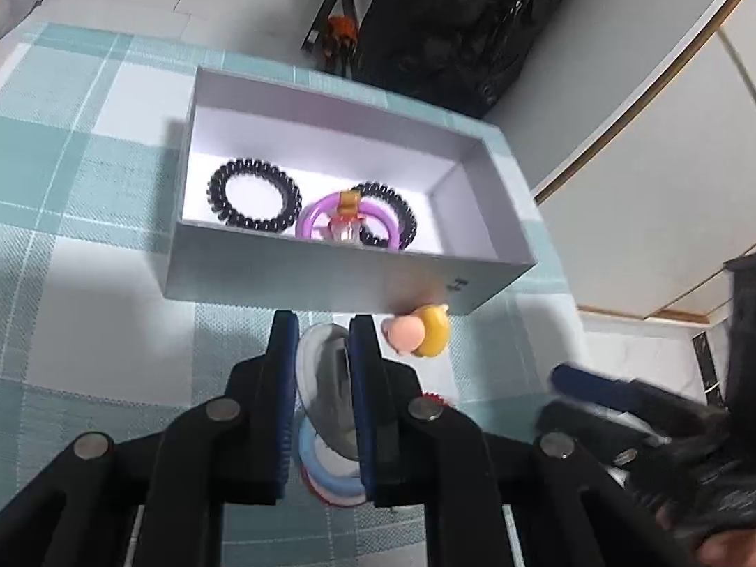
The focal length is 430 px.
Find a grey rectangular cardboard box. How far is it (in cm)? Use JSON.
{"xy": [392, 155], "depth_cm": 26.6}
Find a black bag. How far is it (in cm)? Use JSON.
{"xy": [454, 19], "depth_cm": 44.9}
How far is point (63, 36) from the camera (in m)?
0.254
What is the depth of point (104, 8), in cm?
93.7
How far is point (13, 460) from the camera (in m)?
0.117
